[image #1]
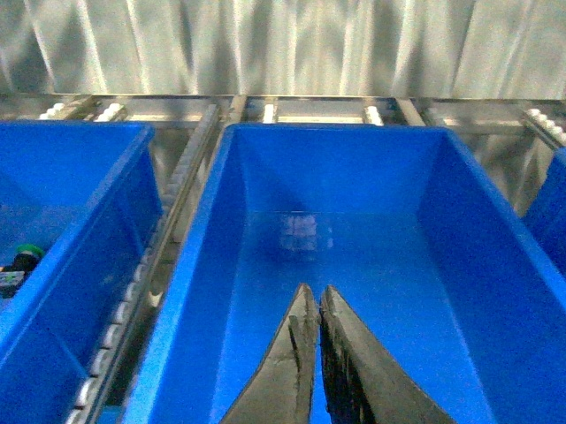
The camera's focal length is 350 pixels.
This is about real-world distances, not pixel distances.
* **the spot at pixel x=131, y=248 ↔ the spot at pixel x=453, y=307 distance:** 46.3 centimeters.
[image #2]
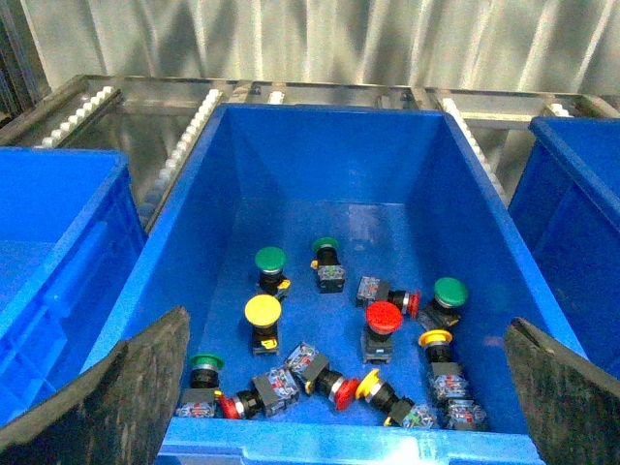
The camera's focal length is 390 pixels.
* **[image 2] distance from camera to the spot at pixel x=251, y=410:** 37.1 centimeters.
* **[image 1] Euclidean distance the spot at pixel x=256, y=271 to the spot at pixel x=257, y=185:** 16.7 centimeters.
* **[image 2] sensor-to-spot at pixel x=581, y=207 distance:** 45.8 centimeters.
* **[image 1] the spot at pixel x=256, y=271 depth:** 54.7 centimeters.
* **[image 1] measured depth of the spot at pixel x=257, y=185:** 63.5 centimeters.
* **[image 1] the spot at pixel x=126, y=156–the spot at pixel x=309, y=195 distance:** 30.9 centimeters.
